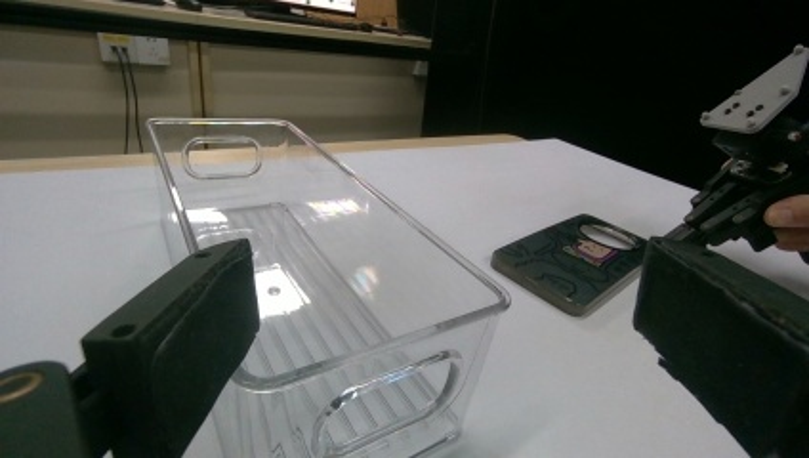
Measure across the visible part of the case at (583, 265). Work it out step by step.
Physical span: about 8.2 cm
Endpoints: (525, 236), (624, 286)
Span in the image = sqrt((624 - 525)^2 + (286 - 236)^2) = 111 px
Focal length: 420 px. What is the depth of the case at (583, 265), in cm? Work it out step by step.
Depth = focal length * physical span / span in the image = 420 * 8.2 / 111 = 31.0 cm
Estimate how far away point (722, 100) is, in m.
1.067
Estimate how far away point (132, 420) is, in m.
0.058
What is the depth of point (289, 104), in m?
1.615
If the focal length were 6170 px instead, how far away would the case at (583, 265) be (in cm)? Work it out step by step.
Depth = focal length * physical span / span in the image = 6170 * 8.2 / 111 = 455.8 cm
